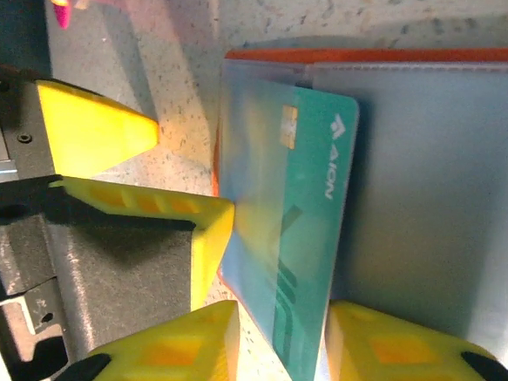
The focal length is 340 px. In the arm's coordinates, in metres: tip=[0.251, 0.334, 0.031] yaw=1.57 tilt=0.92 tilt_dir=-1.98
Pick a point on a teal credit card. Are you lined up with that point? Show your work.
Teal credit card: pixel (288, 135)
Going straight down, the gripper lands at: (308, 306)
Gap right in the image ≈ -0.010 m
Gap up in the image ≈ 0.049 m
Image right, in the arm's axes = (cos(yaw), sin(yaw)) = (cos(1.57), sin(1.57)) = (0.001, 1.000)
Image up, in the arm's axes = (-sin(yaw), cos(yaw)) = (-1.000, 0.001)
Move = gap right · image right + gap up · image up = -0.010 · (0.001, 1.000) + 0.049 · (-1.000, 0.001) = (-0.049, -0.010) m
New position = tip + move = (0.251, 0.334) + (-0.049, -0.010) = (0.202, 0.324) m
Length of the move = √((-0.049)² + (-0.010)²) = 0.050 m
Lined up (within 0.02 m)? 0.050 ≥ 0.02, so no
